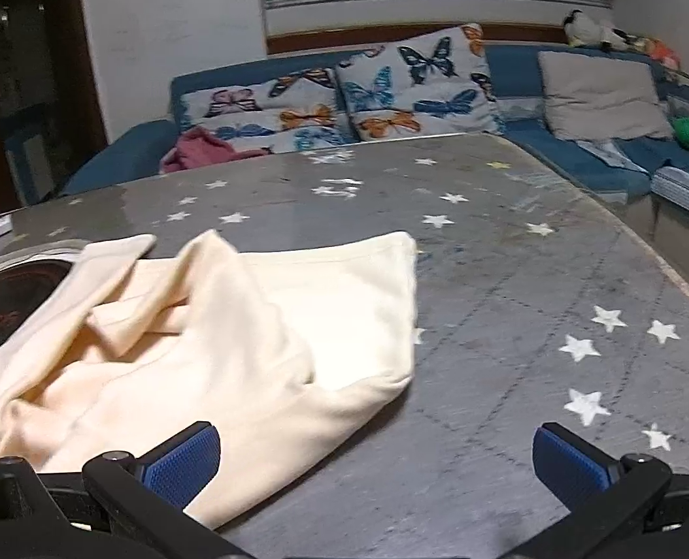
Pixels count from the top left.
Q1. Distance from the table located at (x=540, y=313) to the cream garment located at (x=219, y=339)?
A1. About 0.19 m.

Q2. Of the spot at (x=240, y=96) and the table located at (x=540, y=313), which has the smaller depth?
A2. The table located at (x=540, y=313).

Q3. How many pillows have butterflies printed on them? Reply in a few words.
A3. Two pillows.

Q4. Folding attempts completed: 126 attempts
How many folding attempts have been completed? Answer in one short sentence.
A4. 126 folding attempts have been completed.

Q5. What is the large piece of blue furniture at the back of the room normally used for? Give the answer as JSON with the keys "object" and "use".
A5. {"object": "sofa", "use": "sitting or lounging on"}

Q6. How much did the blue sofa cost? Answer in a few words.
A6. Can't tell from the photo.

